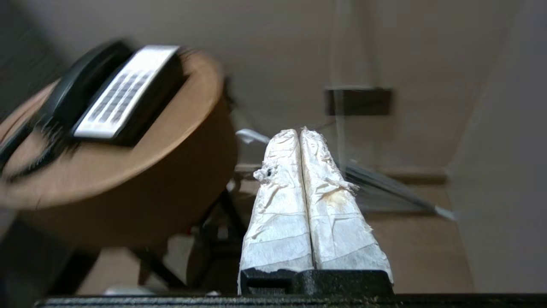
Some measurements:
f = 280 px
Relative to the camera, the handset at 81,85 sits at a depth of 42.6 cm.
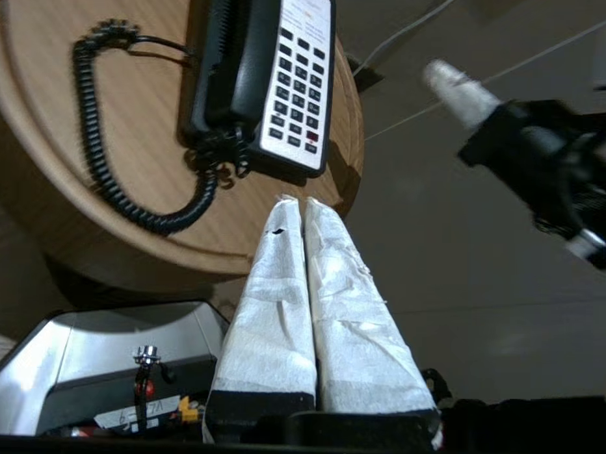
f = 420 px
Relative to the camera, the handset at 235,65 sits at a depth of 34.3 cm.
